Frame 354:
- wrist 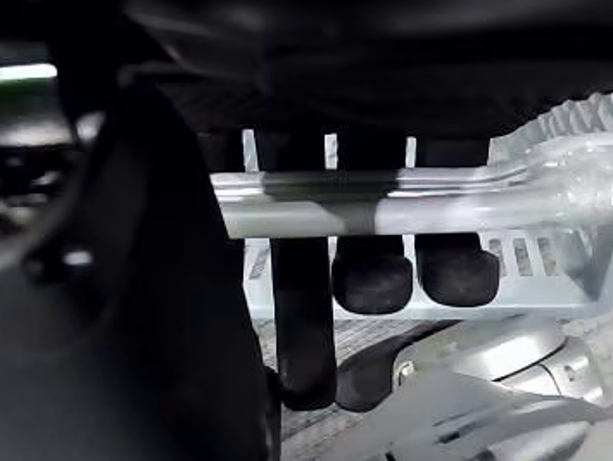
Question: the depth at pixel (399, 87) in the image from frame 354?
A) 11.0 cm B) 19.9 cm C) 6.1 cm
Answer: C) 6.1 cm

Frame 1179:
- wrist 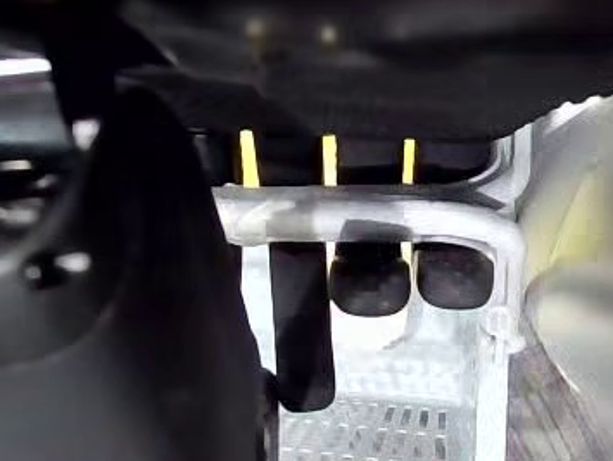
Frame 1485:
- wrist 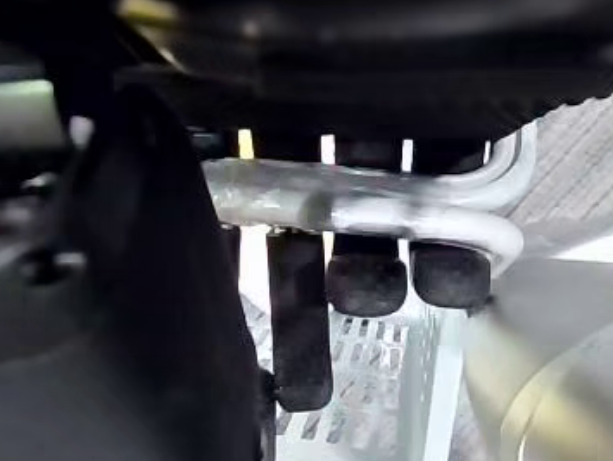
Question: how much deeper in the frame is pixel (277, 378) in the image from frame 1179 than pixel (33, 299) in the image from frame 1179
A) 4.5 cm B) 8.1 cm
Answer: B) 8.1 cm

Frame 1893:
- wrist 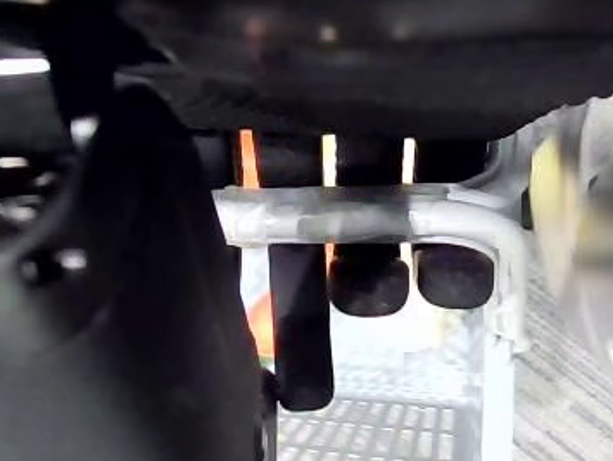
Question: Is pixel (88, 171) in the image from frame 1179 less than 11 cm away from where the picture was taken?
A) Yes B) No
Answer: A) Yes

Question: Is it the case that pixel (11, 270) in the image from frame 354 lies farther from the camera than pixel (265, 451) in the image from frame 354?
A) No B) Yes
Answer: A) No

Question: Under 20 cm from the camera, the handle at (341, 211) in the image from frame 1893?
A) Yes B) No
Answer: A) Yes

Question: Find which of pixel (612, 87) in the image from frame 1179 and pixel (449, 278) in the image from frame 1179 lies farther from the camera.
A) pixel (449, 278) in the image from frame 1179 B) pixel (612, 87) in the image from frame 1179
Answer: A) pixel (449, 278) in the image from frame 1179

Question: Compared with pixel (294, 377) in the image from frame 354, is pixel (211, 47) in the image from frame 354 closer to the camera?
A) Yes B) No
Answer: A) Yes

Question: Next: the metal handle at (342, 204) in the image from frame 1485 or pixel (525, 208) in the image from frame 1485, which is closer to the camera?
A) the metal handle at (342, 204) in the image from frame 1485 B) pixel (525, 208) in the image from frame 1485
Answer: A) the metal handle at (342, 204) in the image from frame 1485

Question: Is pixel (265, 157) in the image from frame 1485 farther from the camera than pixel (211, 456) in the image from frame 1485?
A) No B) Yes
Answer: B) Yes

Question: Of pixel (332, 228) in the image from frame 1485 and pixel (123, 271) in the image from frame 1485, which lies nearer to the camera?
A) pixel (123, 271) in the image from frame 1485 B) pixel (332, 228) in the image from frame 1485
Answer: A) pixel (123, 271) in the image from frame 1485

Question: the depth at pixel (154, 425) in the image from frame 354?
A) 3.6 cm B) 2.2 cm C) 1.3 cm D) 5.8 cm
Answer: D) 5.8 cm

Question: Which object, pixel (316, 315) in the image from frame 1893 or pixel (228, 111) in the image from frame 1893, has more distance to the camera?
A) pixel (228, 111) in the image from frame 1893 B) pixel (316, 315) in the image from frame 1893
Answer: B) pixel (316, 315) in the image from frame 1893

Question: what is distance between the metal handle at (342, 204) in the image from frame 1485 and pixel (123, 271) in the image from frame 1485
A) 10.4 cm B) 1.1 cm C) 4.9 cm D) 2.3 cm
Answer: C) 4.9 cm

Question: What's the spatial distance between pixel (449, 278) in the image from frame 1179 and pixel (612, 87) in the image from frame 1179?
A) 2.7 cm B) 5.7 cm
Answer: B) 5.7 cm

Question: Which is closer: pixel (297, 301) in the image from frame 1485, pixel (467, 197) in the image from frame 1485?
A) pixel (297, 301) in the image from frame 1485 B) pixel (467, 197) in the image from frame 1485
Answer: B) pixel (467, 197) in the image from frame 1485

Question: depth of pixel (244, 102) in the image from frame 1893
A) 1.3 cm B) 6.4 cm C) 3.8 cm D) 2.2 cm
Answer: B) 6.4 cm

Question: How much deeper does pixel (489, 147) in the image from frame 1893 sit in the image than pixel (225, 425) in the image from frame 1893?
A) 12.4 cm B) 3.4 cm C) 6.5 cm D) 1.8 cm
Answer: B) 3.4 cm

